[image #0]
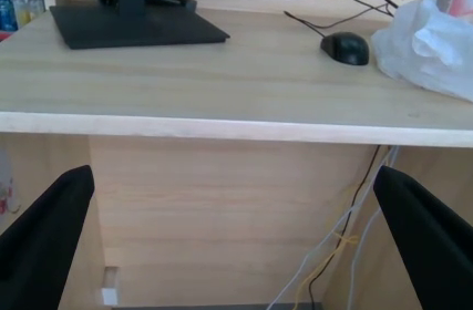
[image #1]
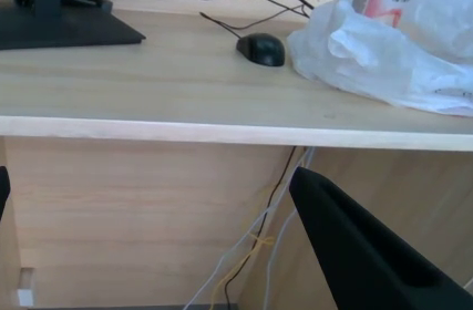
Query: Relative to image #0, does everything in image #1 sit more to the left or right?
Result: left
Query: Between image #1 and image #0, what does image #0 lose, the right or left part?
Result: right
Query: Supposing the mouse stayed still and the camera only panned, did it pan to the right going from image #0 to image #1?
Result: yes
